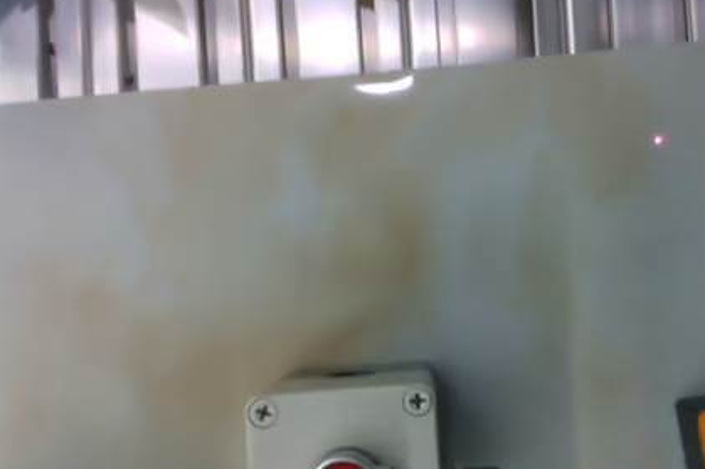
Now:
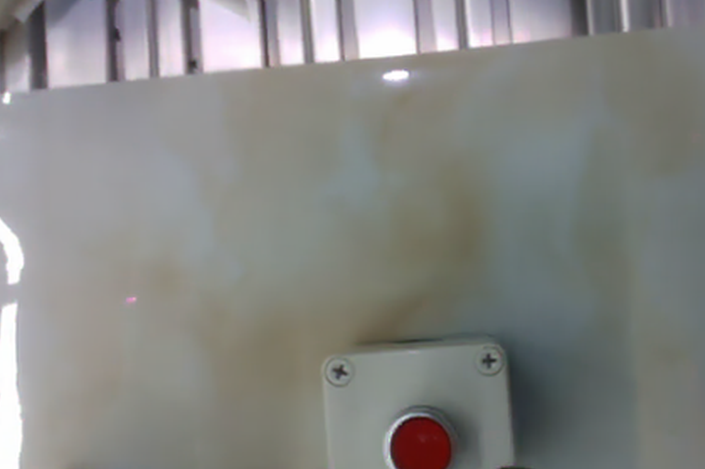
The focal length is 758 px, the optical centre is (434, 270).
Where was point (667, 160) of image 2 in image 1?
[612, 186]
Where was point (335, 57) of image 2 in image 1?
[276, 76]
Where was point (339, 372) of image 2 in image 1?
[262, 413]
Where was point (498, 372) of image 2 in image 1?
[427, 412]
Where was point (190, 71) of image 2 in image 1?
[126, 88]
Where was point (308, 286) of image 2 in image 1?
[246, 311]
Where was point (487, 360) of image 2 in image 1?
[415, 400]
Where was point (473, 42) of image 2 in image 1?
[418, 62]
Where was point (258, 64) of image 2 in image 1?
[196, 82]
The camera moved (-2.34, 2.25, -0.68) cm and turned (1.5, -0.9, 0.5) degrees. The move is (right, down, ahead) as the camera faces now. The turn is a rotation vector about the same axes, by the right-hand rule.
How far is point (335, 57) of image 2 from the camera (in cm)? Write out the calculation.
Same point in image 1: (276, 76)
Lens distortion: small
With the camera's turn undone = (276, 76) rotated by (-1.5, 0.9, -0.5) degrees = (288, 99)
Parallax in x = 288 − 335 = -47 px
Pixels from centre = 288 − 434 = -146 px
Depth = (focal length × move right − pixels from centre × move ahead) / parallax = (758 × (-2.34) − (-146) × (-0.68)) / (-47) = (-1773.72 − 99.28) / (-47) = -1873 / (-47) = 39.9 cm
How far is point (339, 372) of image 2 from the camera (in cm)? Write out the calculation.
Same point in image 1: (262, 413)
Lens distortion: small
With the camera's turn undone = (262, 413) rotated by (-1.5, 0.9, -0.5) degrees = (275, 435)
Parallax in x = 275 − 339 = -64 px
Pixels from centre = 275 − 434 = -159 px
Depth = (focal length × move right − pixels from centre × move ahead) / parallax = (758 × (-2.34) − (-159) × (-0.68)) / (-64) = (-1773.72 − 108.12) / (-64) = -1881.84 / (-64) = 29.4 cm
